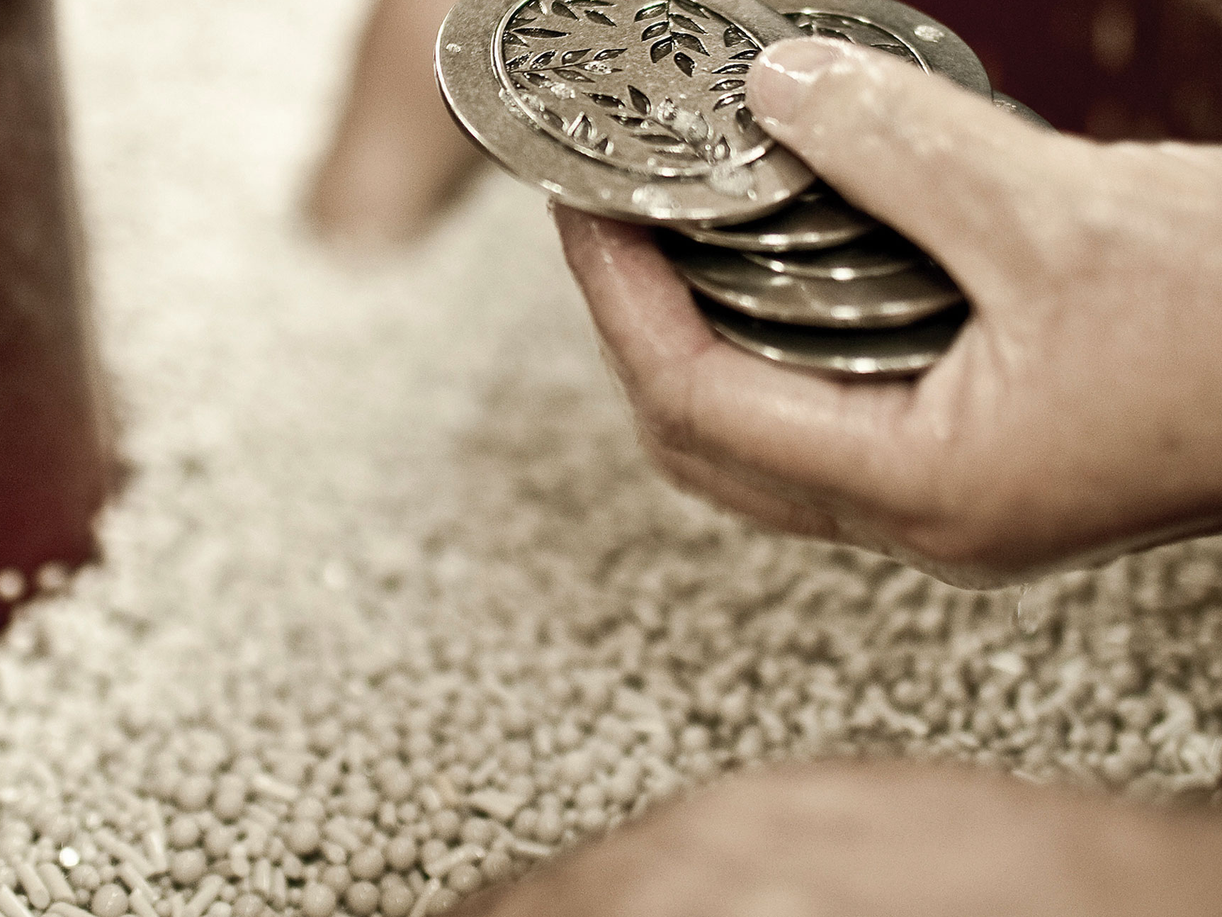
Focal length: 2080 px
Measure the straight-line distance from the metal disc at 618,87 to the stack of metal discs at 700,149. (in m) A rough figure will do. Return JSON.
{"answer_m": 0.02}
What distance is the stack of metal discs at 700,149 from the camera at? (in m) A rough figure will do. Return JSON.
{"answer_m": 0.36}
